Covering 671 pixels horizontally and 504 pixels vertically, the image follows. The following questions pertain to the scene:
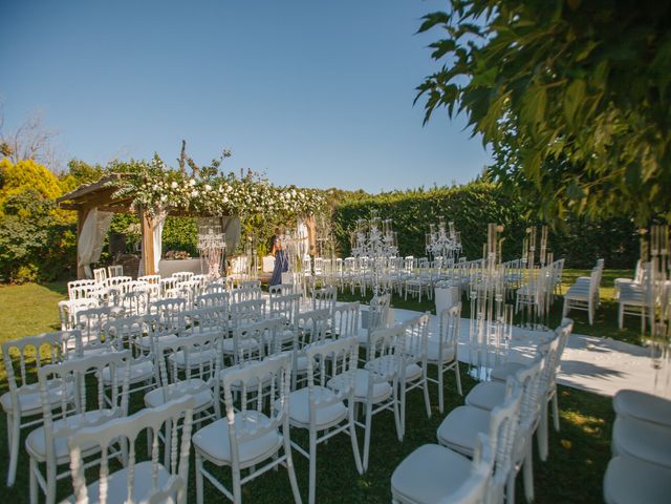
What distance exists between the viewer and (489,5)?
48.6 inches

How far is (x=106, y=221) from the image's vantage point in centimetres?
1144

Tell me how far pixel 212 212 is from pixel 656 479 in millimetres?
9733

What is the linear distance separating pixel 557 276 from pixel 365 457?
6998mm

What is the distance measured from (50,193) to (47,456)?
51.3 ft

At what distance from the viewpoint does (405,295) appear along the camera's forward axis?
9.31 m

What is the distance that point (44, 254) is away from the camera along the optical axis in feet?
42.0

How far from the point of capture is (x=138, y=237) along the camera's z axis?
1466 cm

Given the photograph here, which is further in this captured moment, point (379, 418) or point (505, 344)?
point (505, 344)

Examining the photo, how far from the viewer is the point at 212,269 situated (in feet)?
32.9

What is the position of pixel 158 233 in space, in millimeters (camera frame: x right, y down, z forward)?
(-4776, -496, 9375)

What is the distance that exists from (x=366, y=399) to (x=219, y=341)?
4.51 ft

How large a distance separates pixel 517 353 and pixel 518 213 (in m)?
9.35

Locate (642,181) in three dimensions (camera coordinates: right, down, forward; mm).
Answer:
(1169, -270, 1322)

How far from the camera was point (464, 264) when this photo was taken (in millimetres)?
8008

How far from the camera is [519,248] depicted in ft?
41.9

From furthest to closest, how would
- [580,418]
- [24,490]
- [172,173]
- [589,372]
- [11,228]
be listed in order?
[11,228], [172,173], [589,372], [580,418], [24,490]

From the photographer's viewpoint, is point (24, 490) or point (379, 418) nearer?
point (24, 490)

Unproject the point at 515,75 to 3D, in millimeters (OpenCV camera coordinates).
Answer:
(546, -536, 1053)

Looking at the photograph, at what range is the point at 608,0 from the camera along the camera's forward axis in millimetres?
952

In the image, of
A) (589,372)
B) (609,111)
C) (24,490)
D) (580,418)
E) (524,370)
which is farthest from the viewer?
(589,372)

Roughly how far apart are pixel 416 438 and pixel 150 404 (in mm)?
2163

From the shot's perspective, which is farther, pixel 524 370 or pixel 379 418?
pixel 379 418
